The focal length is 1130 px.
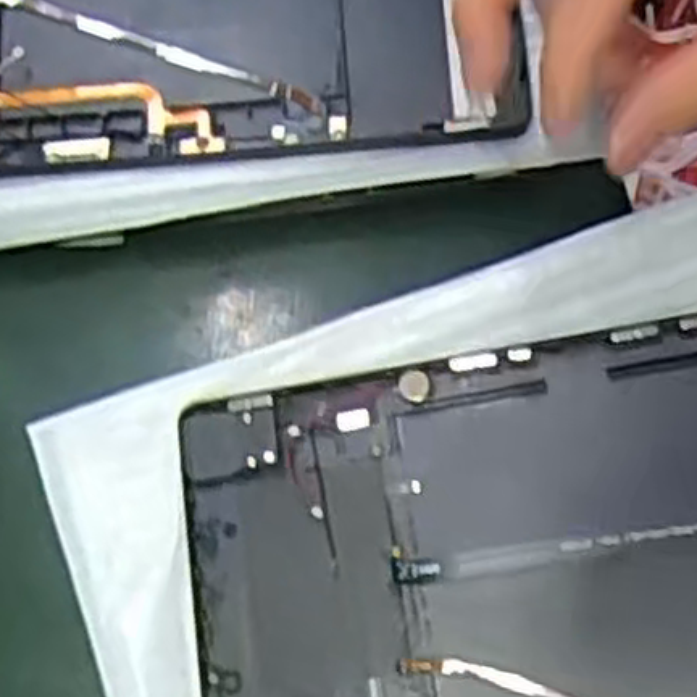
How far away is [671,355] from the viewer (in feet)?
1.10

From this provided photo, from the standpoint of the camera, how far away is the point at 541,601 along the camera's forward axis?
0.32 meters

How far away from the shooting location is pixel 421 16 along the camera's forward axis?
1.234 ft

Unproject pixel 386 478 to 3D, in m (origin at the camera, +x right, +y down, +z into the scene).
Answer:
(0.012, 0.039, 0.338)

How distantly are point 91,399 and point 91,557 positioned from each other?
0.168ft

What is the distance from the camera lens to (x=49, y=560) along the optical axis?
1.130ft

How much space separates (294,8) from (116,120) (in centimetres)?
7.0

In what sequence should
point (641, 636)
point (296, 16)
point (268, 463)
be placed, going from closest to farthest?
1. point (641, 636)
2. point (268, 463)
3. point (296, 16)

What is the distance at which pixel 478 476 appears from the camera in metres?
0.34

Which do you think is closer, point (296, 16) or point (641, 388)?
point (641, 388)

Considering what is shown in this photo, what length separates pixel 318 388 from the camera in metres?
0.35

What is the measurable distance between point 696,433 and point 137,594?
173 mm

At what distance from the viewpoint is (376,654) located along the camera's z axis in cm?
32.1

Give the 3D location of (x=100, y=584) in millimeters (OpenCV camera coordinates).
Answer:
(-74, 71, 338)

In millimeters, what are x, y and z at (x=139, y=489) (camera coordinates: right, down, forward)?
(-64, 44, 349)

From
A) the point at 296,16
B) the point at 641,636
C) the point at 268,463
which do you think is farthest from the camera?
the point at 296,16

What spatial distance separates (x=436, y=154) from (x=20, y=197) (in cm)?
12.8

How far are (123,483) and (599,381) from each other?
15.0 centimetres

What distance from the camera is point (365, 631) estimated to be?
1.062 ft

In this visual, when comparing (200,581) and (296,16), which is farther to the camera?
(296,16)

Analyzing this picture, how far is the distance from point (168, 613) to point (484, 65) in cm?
18.0

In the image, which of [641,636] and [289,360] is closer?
[641,636]

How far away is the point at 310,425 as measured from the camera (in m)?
0.35
